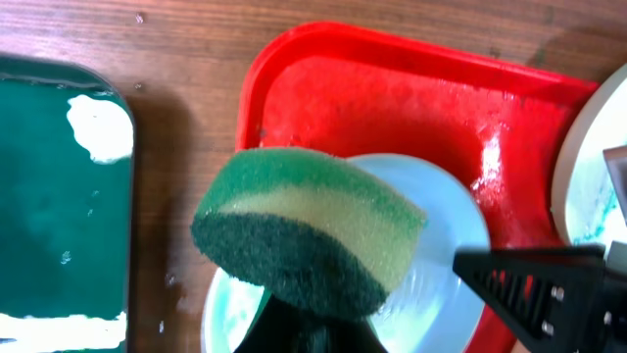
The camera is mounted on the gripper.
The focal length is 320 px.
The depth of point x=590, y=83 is 21.7 centimeters.
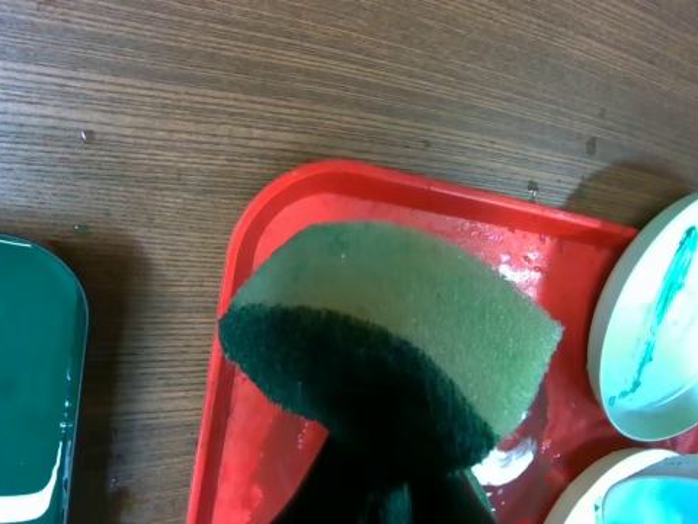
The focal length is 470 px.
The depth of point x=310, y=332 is 6.8 centimeters.
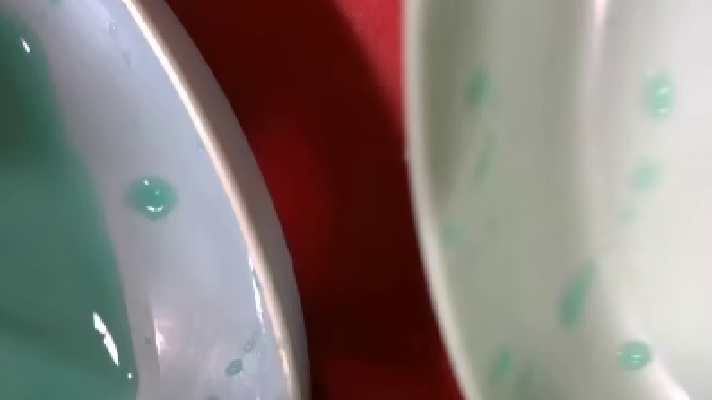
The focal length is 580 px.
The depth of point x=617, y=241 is 7.2 centimeters.
